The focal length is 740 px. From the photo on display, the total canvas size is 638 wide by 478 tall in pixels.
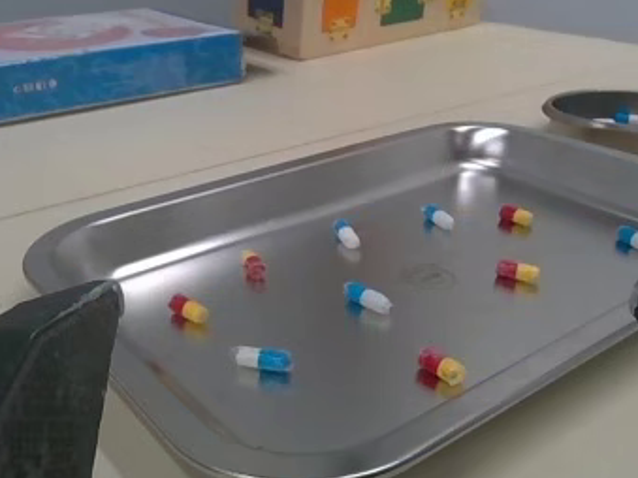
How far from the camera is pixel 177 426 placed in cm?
21.0

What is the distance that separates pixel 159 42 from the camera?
24.29 inches

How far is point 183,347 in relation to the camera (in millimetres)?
289

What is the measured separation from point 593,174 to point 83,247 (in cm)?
27.1

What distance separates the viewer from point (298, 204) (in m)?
0.400

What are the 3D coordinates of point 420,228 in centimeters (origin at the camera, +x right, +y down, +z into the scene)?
(5.2, -0.5, 38.7)

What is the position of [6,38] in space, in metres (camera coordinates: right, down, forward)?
(-0.270, -0.173, 0.635)

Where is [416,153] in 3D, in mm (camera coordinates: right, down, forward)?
(57, -51, 444)

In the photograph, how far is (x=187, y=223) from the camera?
1.182 feet

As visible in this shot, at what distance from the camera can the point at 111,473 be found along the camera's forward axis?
0.744ft

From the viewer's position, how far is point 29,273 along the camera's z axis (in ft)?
0.986

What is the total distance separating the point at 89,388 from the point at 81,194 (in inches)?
13.90

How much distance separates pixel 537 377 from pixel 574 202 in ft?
0.716

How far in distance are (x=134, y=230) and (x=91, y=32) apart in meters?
0.374

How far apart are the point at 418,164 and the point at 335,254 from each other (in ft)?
0.372

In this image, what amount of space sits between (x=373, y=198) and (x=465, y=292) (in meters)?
0.111

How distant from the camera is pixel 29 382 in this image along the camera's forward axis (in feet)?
0.233

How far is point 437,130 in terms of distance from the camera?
448 millimetres
